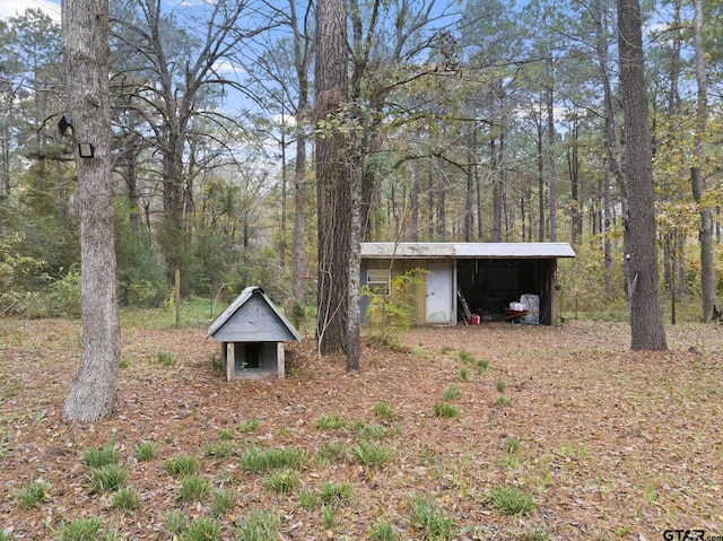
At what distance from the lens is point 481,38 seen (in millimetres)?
11289

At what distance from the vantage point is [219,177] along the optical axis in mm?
22500

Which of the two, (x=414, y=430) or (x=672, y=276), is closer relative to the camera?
(x=414, y=430)

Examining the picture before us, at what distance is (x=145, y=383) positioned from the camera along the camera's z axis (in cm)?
530

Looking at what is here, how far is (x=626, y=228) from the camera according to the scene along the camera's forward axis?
309 inches

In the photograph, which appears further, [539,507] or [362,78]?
[362,78]

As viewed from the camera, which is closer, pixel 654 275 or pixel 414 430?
pixel 414 430

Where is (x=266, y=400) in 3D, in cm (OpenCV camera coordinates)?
(-100, 136, 493)

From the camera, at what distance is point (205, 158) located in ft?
61.1

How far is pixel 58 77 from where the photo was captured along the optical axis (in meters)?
13.3

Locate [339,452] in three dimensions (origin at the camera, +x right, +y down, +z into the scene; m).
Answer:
(-0.17, 1.44, 3.73)

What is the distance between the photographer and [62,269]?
1222cm

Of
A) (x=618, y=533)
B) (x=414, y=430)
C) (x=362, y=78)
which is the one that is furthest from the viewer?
(x=362, y=78)

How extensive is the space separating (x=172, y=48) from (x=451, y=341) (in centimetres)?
1294

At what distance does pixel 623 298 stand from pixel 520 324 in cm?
651

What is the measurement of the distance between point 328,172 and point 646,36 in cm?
905

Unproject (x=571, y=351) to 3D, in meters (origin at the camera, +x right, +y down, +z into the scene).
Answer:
(3.77, 1.46, 8.45)

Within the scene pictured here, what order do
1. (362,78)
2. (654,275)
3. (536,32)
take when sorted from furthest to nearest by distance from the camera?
(536,32)
(654,275)
(362,78)

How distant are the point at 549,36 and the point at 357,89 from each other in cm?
832

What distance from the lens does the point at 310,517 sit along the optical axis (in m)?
2.88

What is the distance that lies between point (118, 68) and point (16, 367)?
1066cm

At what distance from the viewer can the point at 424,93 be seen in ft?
21.2

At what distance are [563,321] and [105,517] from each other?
1315cm
